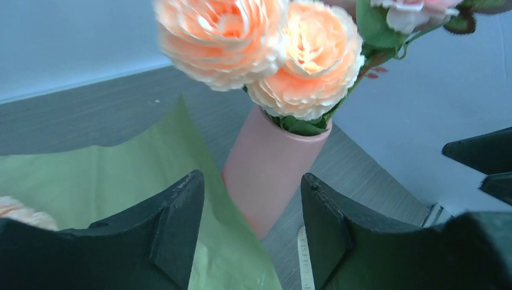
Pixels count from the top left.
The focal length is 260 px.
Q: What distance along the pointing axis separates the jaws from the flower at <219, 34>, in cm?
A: 3.5
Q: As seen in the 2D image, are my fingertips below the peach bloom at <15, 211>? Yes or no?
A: no
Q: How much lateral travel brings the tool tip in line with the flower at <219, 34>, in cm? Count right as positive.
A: -1.4
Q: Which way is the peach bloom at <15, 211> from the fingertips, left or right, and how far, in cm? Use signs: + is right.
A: -31.6
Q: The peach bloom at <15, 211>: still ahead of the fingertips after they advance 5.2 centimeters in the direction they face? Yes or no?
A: yes
